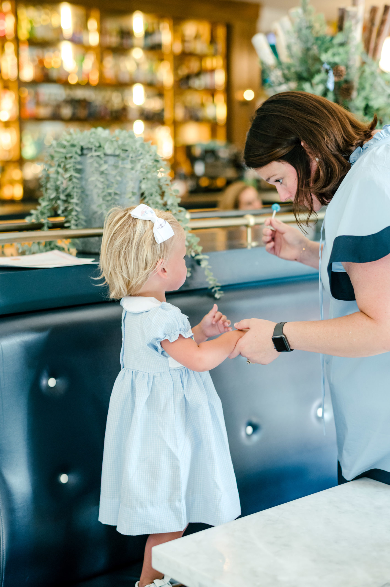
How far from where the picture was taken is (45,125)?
502 cm

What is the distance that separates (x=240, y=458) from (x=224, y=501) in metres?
0.29

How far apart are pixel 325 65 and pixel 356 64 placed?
122 mm

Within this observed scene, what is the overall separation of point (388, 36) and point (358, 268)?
193 cm

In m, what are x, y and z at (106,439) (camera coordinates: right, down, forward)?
(-0.19, 0.32, 1.18)

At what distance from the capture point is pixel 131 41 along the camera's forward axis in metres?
5.20

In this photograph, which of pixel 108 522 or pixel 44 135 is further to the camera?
pixel 44 135

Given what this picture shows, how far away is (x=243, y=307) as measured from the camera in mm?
1459

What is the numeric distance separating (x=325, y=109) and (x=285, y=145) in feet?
0.33

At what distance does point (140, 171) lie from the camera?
4.71ft

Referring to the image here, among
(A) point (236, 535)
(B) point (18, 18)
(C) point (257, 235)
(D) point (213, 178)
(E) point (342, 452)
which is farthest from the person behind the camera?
(D) point (213, 178)

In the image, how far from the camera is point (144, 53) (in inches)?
211

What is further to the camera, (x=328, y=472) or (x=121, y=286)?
(x=328, y=472)

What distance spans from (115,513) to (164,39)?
5.25 metres

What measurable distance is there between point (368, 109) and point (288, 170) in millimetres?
1183

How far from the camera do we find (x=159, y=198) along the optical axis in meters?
1.46

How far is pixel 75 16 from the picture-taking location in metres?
4.95

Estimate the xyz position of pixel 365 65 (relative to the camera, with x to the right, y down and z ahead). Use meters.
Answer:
(0.65, -0.87, 2.04)

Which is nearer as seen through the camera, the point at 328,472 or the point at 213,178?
the point at 328,472

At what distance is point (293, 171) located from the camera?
1.08m

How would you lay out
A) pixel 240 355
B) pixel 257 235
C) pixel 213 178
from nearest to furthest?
1. pixel 240 355
2. pixel 257 235
3. pixel 213 178

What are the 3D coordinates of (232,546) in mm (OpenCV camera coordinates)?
(54, 358, 758)

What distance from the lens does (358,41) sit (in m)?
2.06
